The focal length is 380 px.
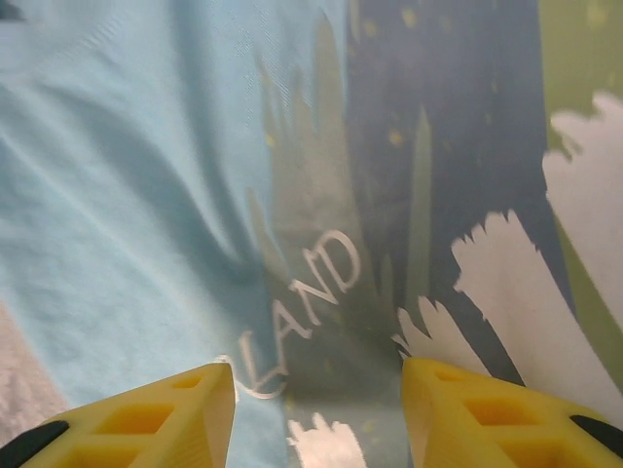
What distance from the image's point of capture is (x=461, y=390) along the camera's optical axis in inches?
2.87

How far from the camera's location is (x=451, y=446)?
6.4 cm

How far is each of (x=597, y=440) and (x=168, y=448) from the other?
6.5 centimetres

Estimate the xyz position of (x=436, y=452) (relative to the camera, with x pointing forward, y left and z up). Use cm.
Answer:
(7.1, -2.3, -4.1)

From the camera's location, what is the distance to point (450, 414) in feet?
0.215

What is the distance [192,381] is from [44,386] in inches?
6.66

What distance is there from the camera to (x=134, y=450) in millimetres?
59

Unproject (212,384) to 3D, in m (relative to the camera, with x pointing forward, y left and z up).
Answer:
(0.079, 0.021, -0.031)

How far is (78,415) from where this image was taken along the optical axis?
0.067m

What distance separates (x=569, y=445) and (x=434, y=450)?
0.078 ft

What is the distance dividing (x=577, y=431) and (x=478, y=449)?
0.057 feet

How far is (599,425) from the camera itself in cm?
6.1

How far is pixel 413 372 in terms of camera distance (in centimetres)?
8.4

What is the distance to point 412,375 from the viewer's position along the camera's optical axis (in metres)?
0.085

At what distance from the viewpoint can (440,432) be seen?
0.224 feet

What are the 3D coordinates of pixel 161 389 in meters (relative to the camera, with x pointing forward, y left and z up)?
(0.076, 0.031, -0.031)

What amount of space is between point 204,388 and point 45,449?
0.088 ft
